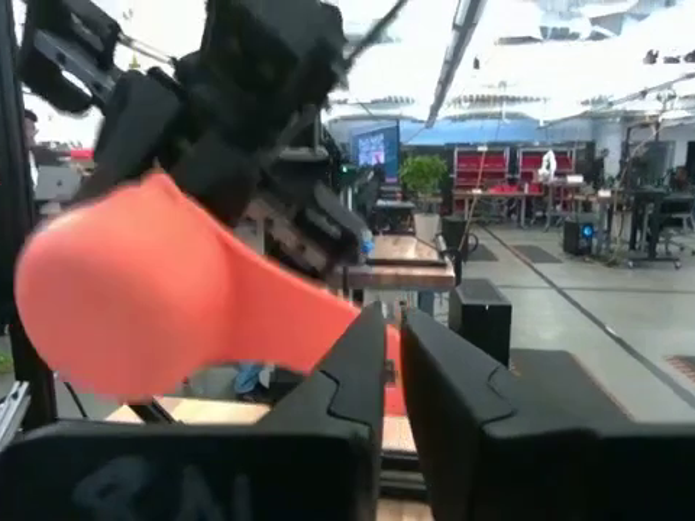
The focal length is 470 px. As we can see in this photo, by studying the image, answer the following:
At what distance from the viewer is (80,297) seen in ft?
0.472

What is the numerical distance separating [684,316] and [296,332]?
4538 millimetres

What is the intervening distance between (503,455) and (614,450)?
21 millimetres

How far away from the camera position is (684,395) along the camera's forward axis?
2.576 meters

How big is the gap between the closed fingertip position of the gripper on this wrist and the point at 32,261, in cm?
11.4

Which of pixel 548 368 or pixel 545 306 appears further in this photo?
pixel 545 306

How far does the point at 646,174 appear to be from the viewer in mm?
5195

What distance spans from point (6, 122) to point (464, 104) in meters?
5.105

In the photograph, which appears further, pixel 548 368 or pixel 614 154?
pixel 614 154

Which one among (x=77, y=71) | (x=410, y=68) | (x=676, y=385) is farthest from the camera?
(x=410, y=68)

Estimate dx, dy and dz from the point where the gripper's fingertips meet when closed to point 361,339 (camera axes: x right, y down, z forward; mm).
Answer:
(-7, -4, -20)

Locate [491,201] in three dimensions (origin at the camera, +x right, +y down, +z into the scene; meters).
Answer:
(1.680, -0.684, 5.483)

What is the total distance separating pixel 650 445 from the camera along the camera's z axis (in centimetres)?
3.5

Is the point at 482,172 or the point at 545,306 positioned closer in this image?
the point at 545,306

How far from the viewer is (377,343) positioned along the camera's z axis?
88 mm

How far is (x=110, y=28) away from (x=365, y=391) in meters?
0.245

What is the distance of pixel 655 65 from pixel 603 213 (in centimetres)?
159.3

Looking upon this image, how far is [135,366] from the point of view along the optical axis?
0.150 meters

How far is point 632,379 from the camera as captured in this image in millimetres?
2752

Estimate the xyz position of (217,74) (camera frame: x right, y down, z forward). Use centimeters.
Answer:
(-5.9, -8.5, 21.2)

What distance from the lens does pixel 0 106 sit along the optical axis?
1.801 feet

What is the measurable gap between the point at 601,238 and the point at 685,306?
1.585 meters

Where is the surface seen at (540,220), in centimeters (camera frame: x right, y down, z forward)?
(226.8, -46.7, 550.7)

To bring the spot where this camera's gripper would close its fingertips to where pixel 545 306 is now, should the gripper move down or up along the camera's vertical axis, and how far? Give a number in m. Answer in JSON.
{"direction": "down", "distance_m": 0.377}

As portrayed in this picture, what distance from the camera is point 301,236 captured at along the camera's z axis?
0.831ft

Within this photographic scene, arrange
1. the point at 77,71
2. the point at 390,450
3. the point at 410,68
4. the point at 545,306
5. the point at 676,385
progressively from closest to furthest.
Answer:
the point at 77,71, the point at 390,450, the point at 676,385, the point at 545,306, the point at 410,68

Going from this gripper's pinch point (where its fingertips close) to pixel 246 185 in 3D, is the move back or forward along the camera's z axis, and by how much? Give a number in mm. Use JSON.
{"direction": "forward", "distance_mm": 106}
